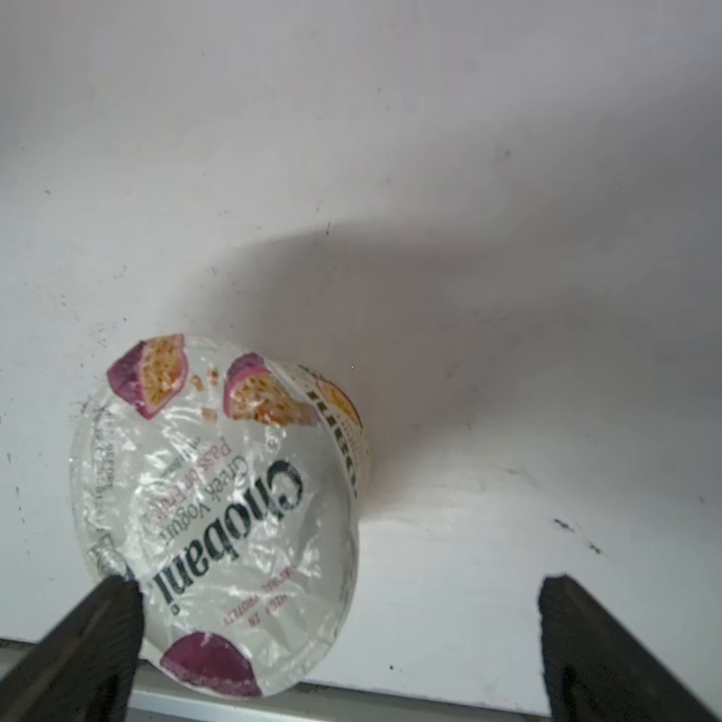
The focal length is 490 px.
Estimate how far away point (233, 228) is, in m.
0.191
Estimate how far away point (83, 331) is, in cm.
22.4
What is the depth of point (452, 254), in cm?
16.1
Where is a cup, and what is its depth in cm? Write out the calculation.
Pixel: (222, 516)
Edge pixels: (200, 690), (227, 344)
Apparent span = √((227 - 200)² + (690 - 344)²) = 347 px
True span ≈ 9.2 cm
Distance from the camera = focal length · true span / apparent span = 490 · 9.2 / 347 = 13.0 cm
